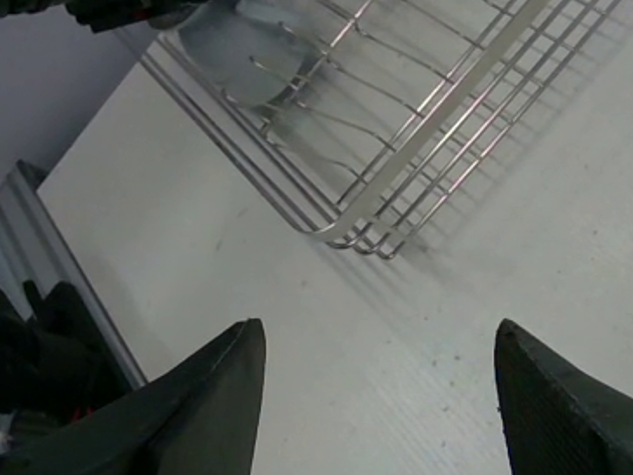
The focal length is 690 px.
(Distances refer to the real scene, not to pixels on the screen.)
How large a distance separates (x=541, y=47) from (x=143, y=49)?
0.439 m

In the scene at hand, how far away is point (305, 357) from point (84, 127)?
44.6 centimetres

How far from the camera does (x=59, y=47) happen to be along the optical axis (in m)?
0.720

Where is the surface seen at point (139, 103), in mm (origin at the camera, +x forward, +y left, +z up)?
(692, 172, 132)

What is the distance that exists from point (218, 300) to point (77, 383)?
126mm

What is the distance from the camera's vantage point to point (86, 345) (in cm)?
57.9

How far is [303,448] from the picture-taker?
453 mm

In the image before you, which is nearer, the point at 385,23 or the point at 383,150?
the point at 383,150

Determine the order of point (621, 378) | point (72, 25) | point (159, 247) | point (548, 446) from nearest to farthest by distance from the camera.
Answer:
point (548, 446) < point (621, 378) < point (159, 247) < point (72, 25)

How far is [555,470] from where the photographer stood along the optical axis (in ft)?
0.340

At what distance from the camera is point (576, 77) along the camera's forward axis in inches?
16.80

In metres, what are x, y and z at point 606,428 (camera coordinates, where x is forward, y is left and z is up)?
(0.085, -0.037, -0.025)

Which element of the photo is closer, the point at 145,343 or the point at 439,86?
the point at 439,86

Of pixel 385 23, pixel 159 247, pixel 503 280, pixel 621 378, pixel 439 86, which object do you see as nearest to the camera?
pixel 621 378

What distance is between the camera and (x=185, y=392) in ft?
0.341

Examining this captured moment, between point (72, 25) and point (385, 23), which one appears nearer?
point (385, 23)

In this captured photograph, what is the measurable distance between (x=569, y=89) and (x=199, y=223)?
1.030ft

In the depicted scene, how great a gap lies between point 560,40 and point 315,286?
23.3 centimetres

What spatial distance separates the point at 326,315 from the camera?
47.8 cm

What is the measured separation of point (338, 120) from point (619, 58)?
0.681 ft

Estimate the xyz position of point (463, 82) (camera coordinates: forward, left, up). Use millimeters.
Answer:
(359, -78, 82)

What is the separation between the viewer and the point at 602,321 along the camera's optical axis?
1.208ft

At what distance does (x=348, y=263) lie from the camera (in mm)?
482
